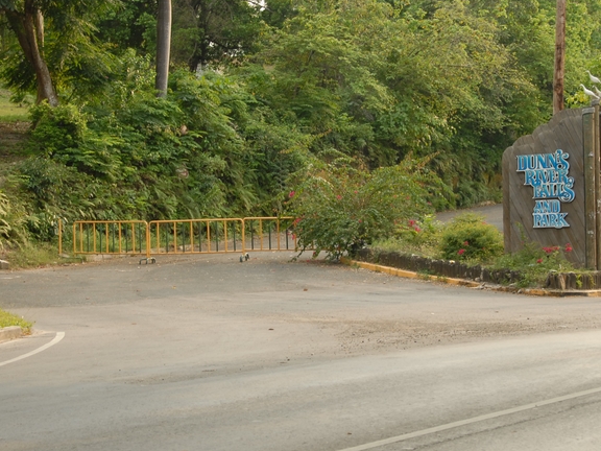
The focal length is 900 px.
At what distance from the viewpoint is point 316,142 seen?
39.8m

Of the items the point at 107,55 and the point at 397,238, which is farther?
the point at 107,55

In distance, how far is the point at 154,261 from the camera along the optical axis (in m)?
26.6

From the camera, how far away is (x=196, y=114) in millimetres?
35246

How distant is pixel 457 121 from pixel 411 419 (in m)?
41.5

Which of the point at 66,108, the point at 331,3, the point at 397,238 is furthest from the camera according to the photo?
the point at 331,3

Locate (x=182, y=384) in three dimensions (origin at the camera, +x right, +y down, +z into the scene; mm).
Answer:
(-1242, 1669, 9524)

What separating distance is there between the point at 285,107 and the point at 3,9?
1324 centimetres

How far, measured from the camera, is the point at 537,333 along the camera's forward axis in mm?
13154

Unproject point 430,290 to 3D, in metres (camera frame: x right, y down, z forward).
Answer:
(2.93, 1.47, 20.30)

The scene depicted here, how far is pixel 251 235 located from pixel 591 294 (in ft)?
41.1

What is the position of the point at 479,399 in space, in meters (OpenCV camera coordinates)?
(1.61, 1.56, 8.12)

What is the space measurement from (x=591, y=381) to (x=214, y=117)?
2817 centimetres

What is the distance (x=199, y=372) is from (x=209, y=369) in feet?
0.77

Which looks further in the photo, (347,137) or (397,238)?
(347,137)

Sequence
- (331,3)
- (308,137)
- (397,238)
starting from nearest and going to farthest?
(397,238)
(308,137)
(331,3)

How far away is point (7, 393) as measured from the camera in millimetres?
9362

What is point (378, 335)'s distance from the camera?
1339 centimetres

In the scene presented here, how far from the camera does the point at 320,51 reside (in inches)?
1497

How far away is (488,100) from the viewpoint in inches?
1902

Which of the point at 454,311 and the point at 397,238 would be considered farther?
the point at 397,238

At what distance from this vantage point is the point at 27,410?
834cm

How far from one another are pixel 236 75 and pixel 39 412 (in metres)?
33.2
